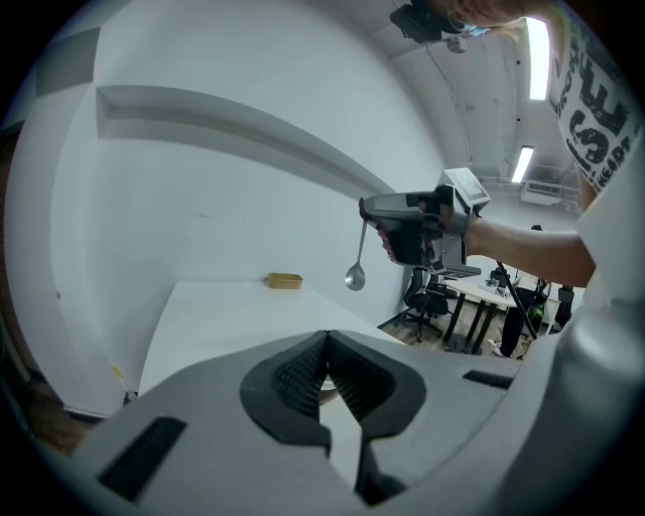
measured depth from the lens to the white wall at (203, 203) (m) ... 0.541
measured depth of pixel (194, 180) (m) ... 0.497
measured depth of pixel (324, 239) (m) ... 0.988
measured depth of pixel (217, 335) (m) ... 0.311
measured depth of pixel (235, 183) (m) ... 0.612
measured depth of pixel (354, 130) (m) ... 0.803
